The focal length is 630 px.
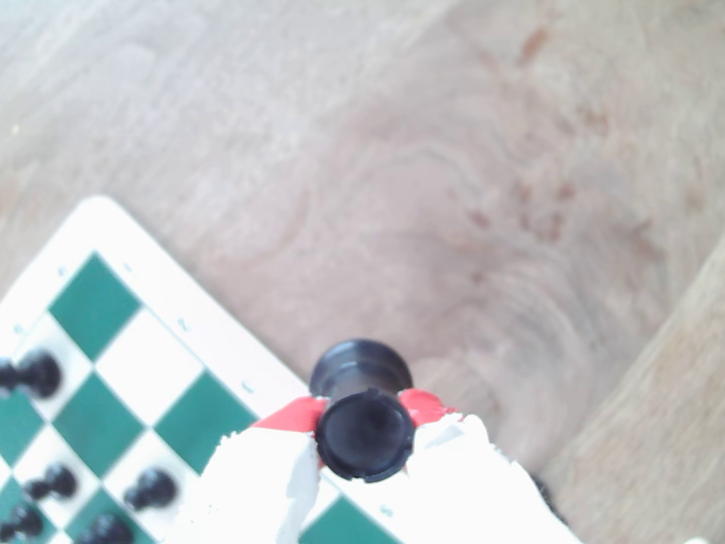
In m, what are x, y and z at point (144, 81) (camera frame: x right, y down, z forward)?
(-0.104, -0.093, 0.270)

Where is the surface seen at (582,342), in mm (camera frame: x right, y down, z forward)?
(91, 29, 241)

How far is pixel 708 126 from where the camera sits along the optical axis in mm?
254

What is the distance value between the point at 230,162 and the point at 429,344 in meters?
0.114

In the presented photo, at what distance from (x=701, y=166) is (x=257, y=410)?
0.232 m

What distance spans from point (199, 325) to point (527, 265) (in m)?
0.136

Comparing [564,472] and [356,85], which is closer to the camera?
[564,472]

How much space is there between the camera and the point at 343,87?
265 millimetres

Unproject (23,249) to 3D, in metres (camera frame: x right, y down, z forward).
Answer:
(-0.162, -0.012, 0.259)

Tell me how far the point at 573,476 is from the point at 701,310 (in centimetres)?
9.5

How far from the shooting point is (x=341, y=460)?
10.3cm

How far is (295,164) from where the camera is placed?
0.259m

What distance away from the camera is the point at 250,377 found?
0.244m

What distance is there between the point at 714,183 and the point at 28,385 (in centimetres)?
32.6

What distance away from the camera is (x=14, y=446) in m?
0.243

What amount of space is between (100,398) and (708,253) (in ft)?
0.921

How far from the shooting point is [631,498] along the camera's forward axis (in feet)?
0.753

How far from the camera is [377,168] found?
257mm

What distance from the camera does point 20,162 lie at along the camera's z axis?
0.267 m

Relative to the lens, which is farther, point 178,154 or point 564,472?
point 178,154

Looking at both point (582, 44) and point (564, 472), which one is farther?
point (582, 44)
